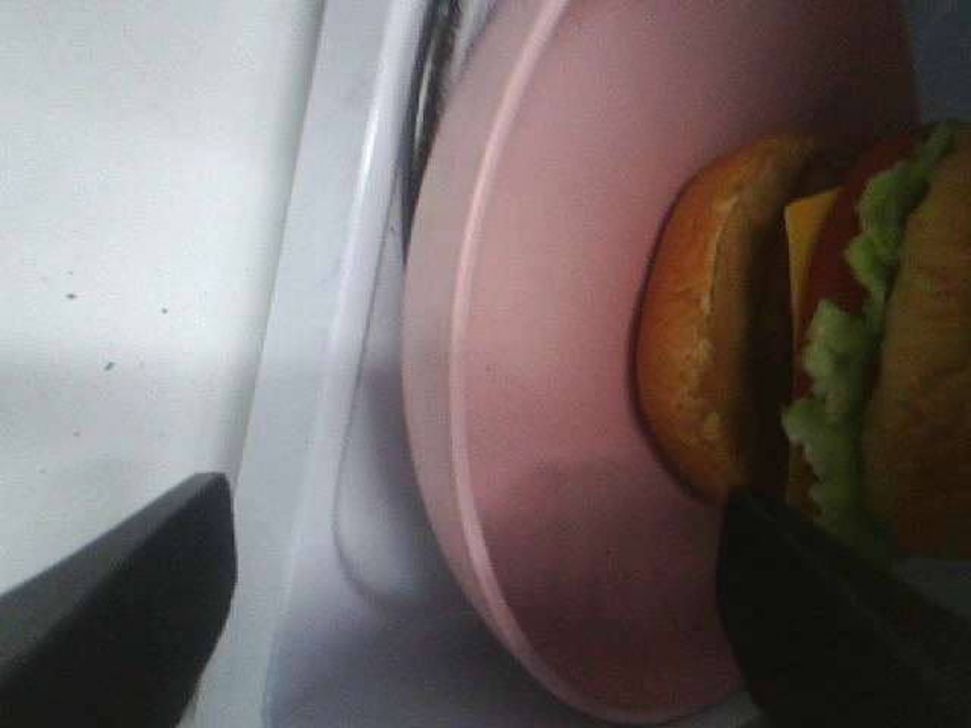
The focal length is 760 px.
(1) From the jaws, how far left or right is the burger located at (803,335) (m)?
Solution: Roughly 0.07 metres to the right for the burger located at (803,335).
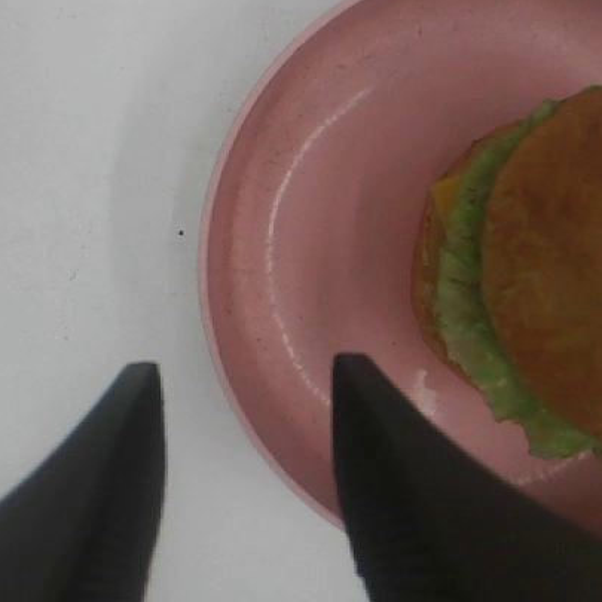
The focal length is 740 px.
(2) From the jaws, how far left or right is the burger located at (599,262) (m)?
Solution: Roughly 0.09 metres to the right for the burger located at (599,262).
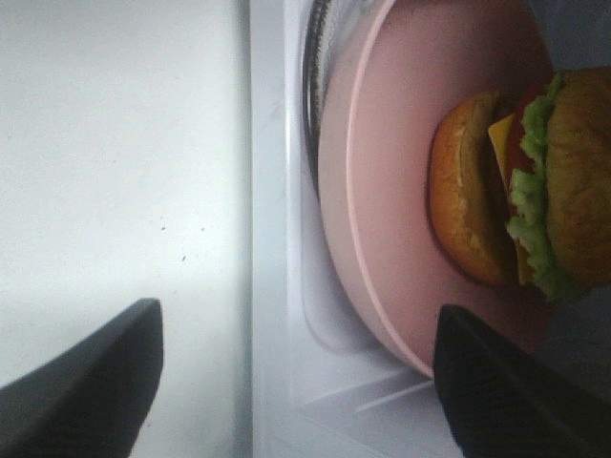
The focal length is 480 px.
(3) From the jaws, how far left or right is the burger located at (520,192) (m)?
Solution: Roughly 0.09 metres to the right for the burger located at (520,192).
